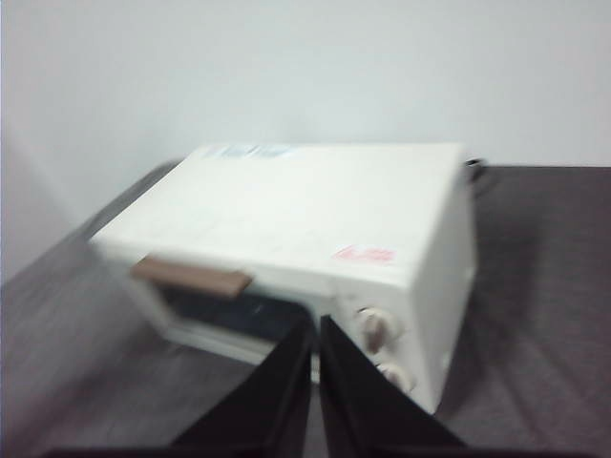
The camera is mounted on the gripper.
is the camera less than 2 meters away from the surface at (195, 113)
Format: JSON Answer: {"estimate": true}
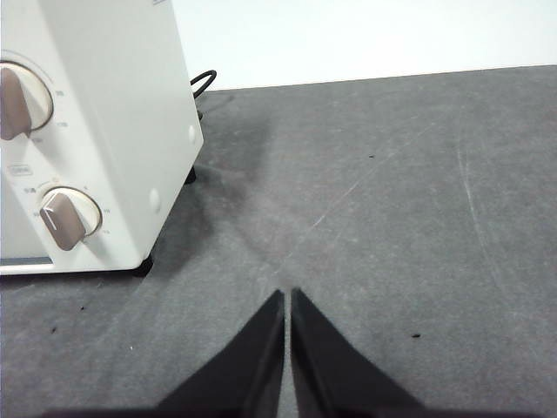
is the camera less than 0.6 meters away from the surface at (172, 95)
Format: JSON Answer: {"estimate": true}
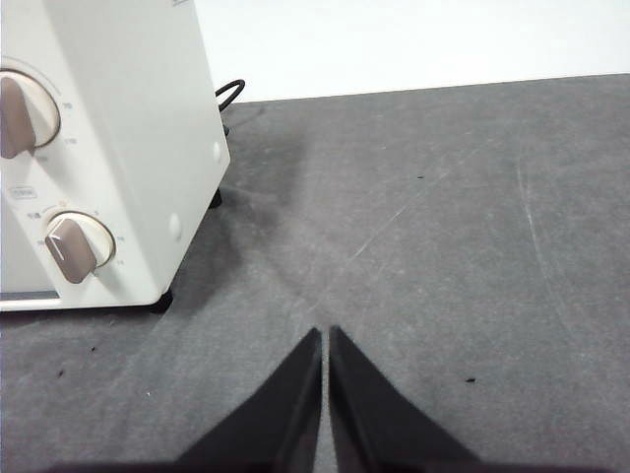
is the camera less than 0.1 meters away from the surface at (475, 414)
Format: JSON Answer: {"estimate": false}
